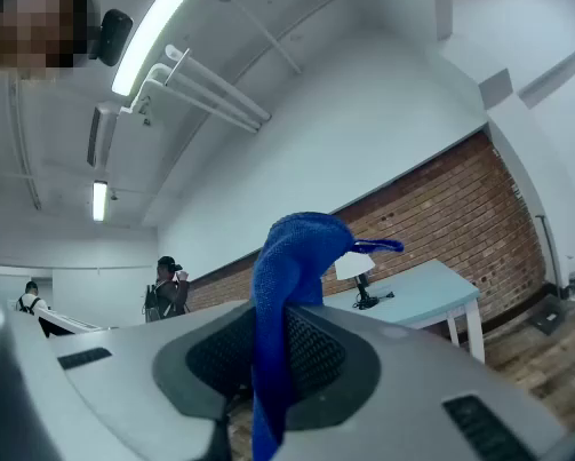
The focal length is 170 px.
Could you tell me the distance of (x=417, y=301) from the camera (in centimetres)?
64.0

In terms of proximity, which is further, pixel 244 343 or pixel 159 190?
pixel 159 190

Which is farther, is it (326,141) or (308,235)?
(326,141)

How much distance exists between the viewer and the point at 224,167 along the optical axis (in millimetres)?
2300

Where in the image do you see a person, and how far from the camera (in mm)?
(167, 287), 1457 mm

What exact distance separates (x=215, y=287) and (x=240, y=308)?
2.878m

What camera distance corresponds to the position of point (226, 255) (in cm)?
220.4

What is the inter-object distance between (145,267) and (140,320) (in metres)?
1.288

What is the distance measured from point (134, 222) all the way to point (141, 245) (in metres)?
0.635

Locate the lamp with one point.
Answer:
(361, 275)

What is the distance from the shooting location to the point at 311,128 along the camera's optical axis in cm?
155.3

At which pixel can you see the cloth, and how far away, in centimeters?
(270, 311), 9.9 centimeters

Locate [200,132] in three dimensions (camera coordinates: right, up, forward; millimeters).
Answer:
(-1220, 1399, 2042)

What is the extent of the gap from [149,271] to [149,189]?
2.052 meters

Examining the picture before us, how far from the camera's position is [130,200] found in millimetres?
2786

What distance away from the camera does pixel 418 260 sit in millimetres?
1187

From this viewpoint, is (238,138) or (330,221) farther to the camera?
(238,138)

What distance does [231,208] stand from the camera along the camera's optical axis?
217.9 centimetres

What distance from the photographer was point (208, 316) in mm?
79

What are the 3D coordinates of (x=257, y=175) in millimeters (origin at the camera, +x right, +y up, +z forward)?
(-344, 645, 1937)
